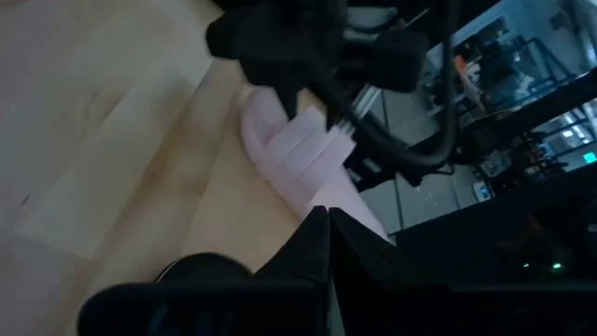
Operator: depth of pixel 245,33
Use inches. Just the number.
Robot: 8.0
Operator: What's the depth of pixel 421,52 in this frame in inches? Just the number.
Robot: 8.6
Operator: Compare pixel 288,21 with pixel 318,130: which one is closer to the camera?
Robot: pixel 288,21
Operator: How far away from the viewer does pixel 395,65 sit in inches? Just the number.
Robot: 8.7
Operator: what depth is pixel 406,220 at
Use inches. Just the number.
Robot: 109.3
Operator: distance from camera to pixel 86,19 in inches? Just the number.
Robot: 9.8
